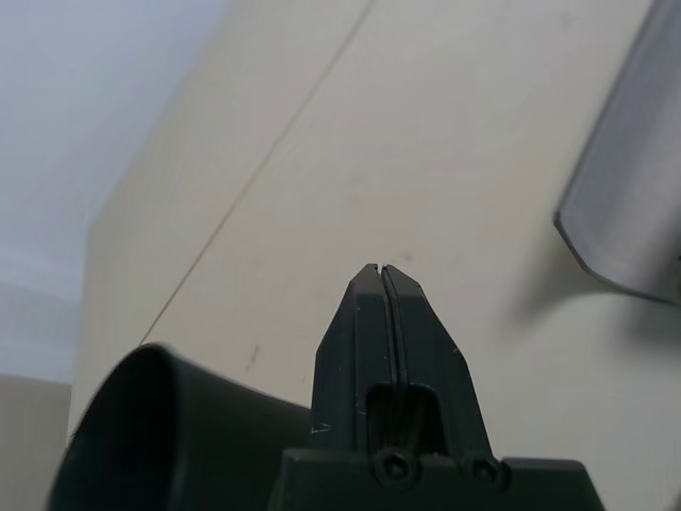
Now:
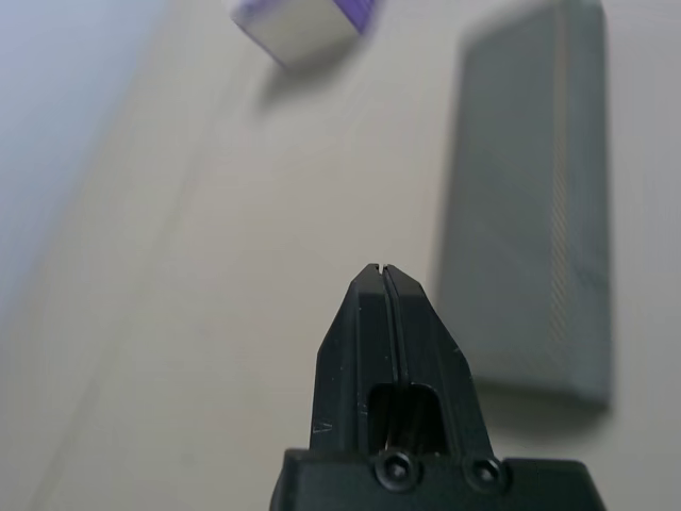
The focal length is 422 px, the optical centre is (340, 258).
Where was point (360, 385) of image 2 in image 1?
on the gripper
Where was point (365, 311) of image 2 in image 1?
on the gripper
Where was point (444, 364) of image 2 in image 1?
on the gripper
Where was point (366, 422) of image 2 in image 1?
on the gripper
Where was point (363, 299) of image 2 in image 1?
on the gripper
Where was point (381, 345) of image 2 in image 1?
on the gripper
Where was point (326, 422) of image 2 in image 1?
on the gripper
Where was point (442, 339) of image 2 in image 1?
on the gripper
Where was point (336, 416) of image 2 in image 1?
on the gripper
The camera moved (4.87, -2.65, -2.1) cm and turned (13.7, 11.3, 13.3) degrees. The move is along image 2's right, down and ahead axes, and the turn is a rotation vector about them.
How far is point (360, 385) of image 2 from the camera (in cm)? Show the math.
In image 1: it moves with the camera, so can't triangulate
Depth by eye ≈ 7.5 cm
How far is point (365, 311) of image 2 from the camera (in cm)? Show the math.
In image 1: it moves with the camera, so can't triangulate
Depth by eye ≈ 9.3 cm
